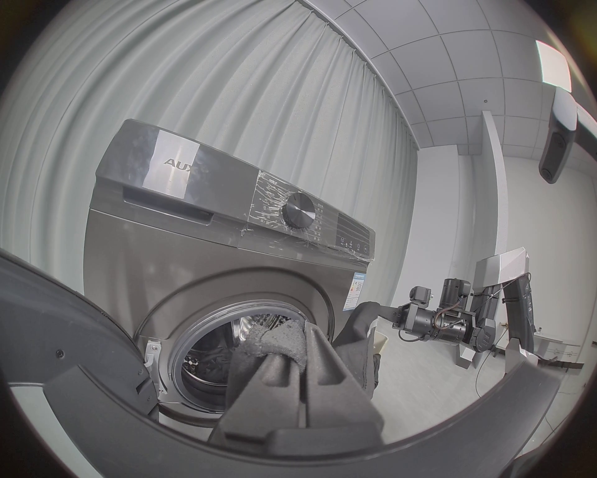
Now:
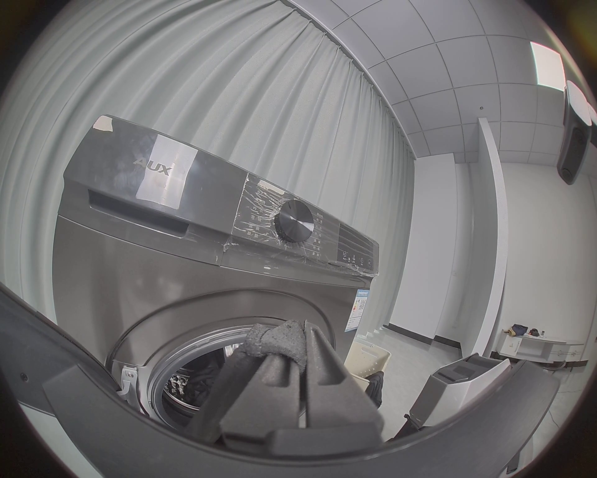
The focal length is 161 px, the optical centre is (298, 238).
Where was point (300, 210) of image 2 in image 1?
[304, 201]
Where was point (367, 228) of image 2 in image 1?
[368, 218]
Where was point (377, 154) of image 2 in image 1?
[380, 144]
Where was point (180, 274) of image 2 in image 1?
[204, 255]
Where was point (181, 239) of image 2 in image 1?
[206, 226]
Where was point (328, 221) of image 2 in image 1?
[328, 210]
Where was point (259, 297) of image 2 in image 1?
[269, 276]
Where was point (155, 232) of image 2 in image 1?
[183, 220]
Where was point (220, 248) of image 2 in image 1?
[238, 233]
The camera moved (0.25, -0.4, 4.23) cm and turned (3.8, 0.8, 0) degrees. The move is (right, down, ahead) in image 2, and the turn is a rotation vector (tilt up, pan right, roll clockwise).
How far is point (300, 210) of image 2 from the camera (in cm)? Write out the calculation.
Same point in image 1: (304, 201)
Lens distortion: small
Without the rotation = (304, 201) rotated by (-3.8, -0.8, 0) degrees = (302, 212)
Parallax in x = 302 - 300 = 2 px, too small to triangulate
Depth ≈ 22.9 cm
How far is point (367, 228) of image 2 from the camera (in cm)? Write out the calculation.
Same point in image 1: (368, 218)
Lens distortion: small
Without the rotation = (368, 218) rotated by (-3.8, -0.8, 0) degrees = (365, 229)
Parallax in x = 365 - 367 = -2 px, too small to triangulate
Depth ≈ 135.1 cm
